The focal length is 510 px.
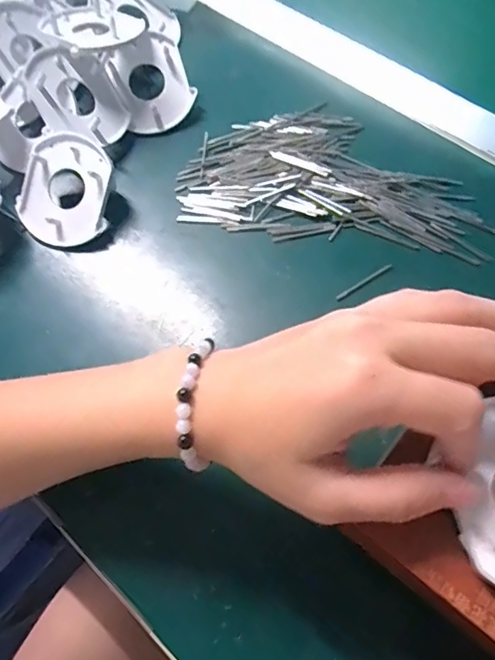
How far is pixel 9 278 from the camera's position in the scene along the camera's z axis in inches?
12.71

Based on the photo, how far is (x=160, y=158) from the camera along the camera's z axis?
1.191 ft

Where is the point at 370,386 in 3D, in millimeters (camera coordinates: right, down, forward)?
(38, 17, 155)

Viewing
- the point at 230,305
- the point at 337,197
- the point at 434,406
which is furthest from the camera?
the point at 337,197

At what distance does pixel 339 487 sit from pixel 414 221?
8.37 inches

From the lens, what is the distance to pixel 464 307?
175mm

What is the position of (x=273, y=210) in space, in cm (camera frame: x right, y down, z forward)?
(1.7, -7.9, 33.5)

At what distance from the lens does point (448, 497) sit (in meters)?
0.167

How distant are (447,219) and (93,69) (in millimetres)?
261

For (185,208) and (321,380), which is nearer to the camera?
(321,380)

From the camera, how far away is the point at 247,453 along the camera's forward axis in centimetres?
17.7

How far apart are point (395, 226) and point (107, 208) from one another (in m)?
0.191

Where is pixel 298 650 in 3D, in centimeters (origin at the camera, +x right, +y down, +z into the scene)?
(2.3, 14.8, 23.4)

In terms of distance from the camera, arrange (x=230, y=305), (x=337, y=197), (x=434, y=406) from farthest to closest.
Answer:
(x=337, y=197) > (x=230, y=305) > (x=434, y=406)

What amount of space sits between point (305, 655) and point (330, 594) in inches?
1.12

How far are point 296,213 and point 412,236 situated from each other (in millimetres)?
76

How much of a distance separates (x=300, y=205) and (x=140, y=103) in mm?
144

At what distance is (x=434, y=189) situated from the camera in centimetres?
33.4

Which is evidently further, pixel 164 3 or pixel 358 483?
pixel 164 3

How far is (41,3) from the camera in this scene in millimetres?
394

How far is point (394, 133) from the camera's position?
1.180 feet

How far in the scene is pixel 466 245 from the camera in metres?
0.318
